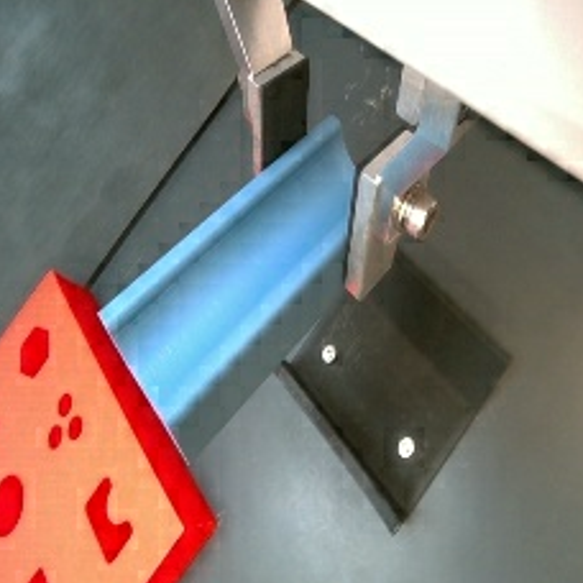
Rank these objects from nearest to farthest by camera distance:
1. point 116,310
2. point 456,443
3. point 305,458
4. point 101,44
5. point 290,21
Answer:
point 116,310, point 456,443, point 305,458, point 101,44, point 290,21

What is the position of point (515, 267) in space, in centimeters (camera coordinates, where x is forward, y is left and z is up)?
(29.0, -16.3, 1.3)

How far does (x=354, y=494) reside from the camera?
0.285 meters

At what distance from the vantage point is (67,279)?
38.6cm

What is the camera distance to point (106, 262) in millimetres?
414

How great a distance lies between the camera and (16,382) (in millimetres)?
347

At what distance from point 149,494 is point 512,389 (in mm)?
259

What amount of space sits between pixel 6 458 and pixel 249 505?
0.208m

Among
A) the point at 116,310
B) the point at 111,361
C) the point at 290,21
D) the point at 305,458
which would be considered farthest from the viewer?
the point at 290,21

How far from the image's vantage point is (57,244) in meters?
0.394

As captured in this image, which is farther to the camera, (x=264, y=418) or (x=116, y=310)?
(x=264, y=418)

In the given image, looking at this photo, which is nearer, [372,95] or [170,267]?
[170,267]

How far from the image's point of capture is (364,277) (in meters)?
0.137

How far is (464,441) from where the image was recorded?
0.271 m

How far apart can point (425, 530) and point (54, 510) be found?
10.82 inches

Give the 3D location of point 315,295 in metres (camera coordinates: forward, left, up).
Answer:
(0.139, -0.008, -0.001)

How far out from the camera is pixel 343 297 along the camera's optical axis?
1.044 feet

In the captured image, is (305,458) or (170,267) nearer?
(170,267)

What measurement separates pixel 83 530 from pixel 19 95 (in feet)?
0.950

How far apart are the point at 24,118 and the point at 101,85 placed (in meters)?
0.071

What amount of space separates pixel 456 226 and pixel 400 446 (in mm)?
136

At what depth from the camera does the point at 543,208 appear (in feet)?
0.966

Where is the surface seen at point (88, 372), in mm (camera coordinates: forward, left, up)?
(325, 166, -50)
